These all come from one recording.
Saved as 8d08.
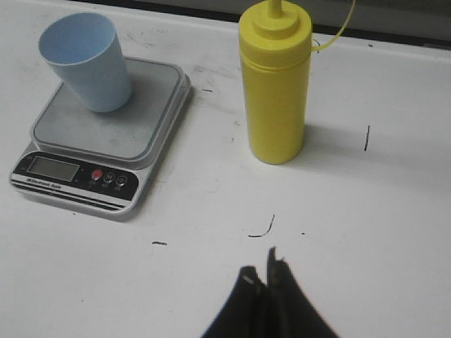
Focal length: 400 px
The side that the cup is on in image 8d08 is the left.
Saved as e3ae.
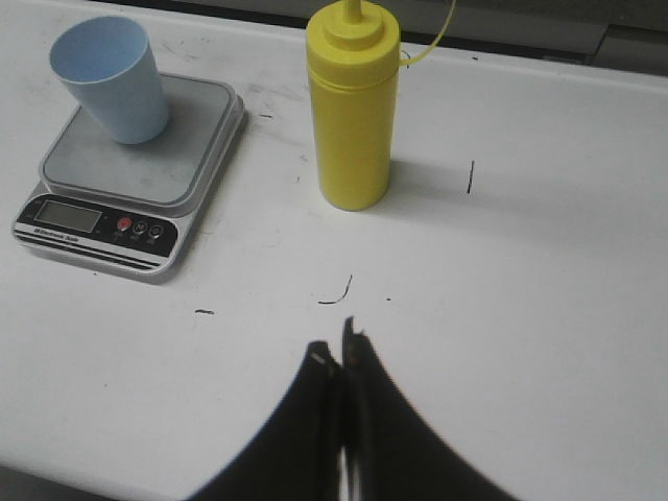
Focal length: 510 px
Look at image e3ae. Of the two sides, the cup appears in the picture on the left.
